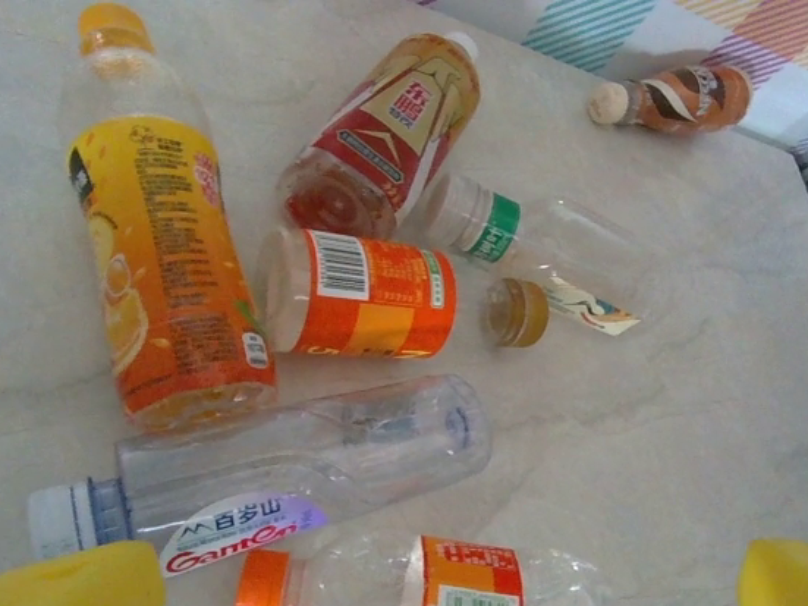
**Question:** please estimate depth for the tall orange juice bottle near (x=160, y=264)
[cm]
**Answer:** Around 22.1 centimetres

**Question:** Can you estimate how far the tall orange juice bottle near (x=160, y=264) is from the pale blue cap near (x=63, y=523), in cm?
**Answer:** Around 9.7 centimetres

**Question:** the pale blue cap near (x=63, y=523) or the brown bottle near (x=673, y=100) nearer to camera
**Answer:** The pale blue cap

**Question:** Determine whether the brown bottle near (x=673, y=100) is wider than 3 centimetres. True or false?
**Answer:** True

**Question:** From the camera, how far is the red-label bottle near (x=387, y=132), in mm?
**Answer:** Around 291 millimetres

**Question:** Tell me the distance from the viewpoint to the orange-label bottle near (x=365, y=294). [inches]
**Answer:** Around 10.1 inches

